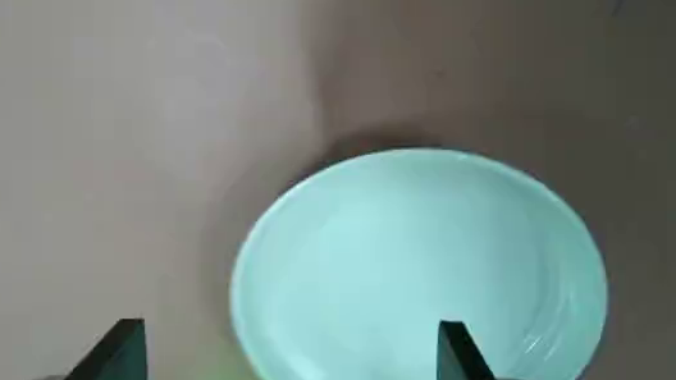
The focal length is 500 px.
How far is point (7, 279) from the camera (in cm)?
31.7
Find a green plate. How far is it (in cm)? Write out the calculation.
Location: (421, 289)
Opposite edges: (245, 354), (586, 230)
Span in pixels = √((586 − 245)² + (354 − 230)²) = 363 px
Physical span ≈ 20.2 cm
Distance = focal length × physical span ÷ span in pixels = 500 × 20.2 ÷ 363 = 27.8 cm
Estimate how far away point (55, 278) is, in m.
0.31
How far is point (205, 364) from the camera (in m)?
0.33
